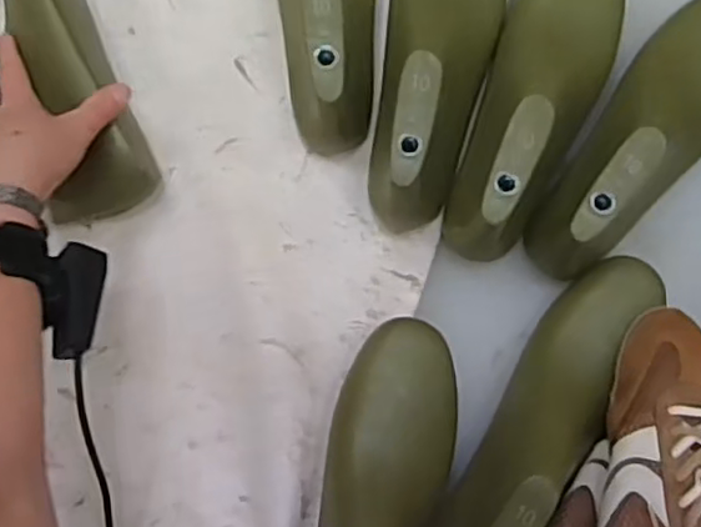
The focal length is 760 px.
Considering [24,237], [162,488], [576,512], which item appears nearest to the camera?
[24,237]

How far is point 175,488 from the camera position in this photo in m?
0.540

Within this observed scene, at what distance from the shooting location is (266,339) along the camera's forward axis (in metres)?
0.561

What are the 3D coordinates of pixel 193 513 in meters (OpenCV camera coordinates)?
(-0.113, 0.180, 0.536)

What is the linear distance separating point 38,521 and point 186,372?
0.210 metres

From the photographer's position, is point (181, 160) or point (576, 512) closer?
point (576, 512)

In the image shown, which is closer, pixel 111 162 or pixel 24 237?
pixel 24 237

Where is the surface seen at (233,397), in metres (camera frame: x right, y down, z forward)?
(-0.086, 0.099, 0.554)

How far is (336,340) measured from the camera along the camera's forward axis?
56.2 centimetres

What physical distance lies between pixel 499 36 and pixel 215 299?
0.290 meters

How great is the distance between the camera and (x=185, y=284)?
1.871ft

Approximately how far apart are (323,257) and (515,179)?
15.9 centimetres

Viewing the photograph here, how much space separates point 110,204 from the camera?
1.866ft

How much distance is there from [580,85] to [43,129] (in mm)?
387

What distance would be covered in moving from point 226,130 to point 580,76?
0.276 meters

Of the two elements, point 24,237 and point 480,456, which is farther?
point 480,456

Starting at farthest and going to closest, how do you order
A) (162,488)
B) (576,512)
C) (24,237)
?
1. (162,488)
2. (576,512)
3. (24,237)

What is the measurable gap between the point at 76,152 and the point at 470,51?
283 mm

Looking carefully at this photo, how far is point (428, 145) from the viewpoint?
504 mm

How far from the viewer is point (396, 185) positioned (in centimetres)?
50.3

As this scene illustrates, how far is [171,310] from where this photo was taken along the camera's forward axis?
567 millimetres

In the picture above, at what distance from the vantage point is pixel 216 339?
0.562 metres

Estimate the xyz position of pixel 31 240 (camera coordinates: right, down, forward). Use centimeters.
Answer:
(-18.8, -1.3, 44.6)
